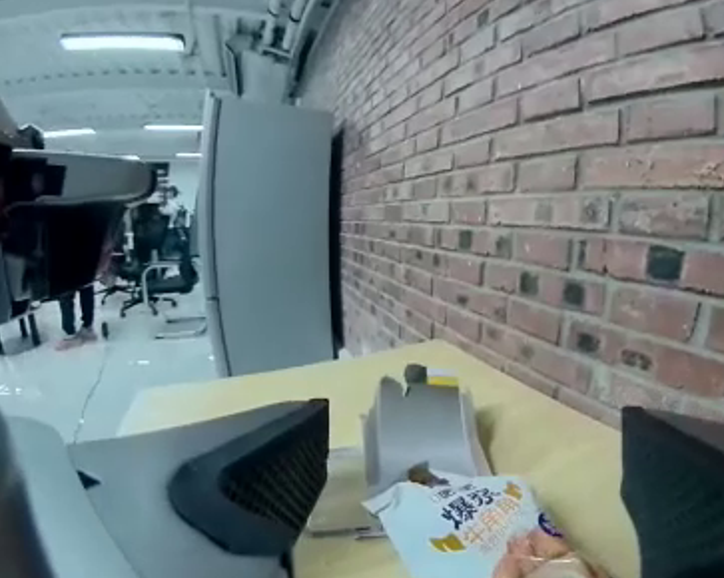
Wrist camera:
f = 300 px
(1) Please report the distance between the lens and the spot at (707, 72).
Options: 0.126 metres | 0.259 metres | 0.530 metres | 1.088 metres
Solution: 0.126 metres
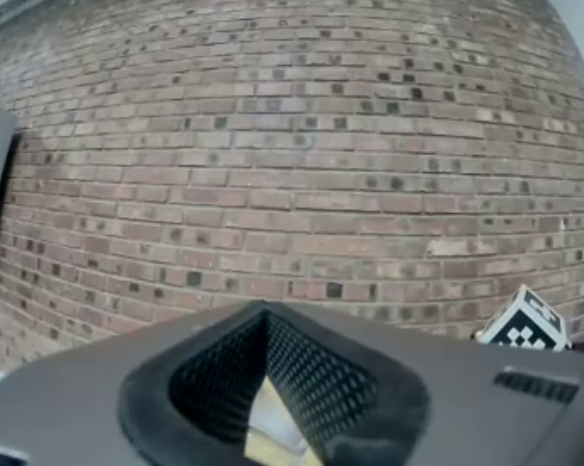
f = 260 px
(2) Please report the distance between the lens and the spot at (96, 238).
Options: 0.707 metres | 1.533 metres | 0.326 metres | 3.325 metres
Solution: 0.707 metres
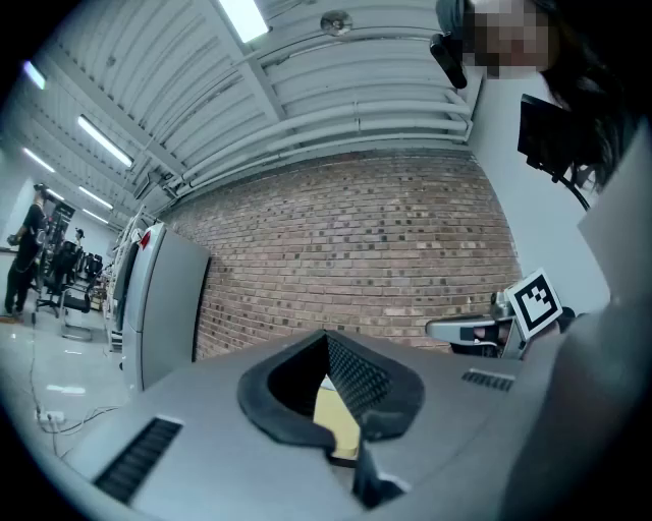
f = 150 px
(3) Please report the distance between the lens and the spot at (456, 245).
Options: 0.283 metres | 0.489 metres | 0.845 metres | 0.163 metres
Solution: 0.845 metres
